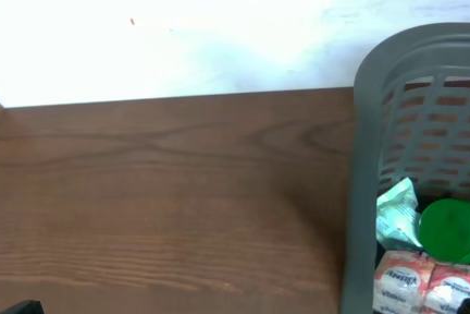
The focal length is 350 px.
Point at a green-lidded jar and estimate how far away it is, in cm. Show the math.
Pixel: (457, 221)
Endpoints: (453, 262), (468, 200)
Size in pixels = √((468 − 453)² + (262 − 200)²) = 64 px
Actual size ≈ 6.8 cm
Depth = focal length × actual size ÷ size in pixels = 350 × 6.8 ÷ 64 = 37.2 cm
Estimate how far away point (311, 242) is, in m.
0.508
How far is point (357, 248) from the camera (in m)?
0.224
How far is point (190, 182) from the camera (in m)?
0.584
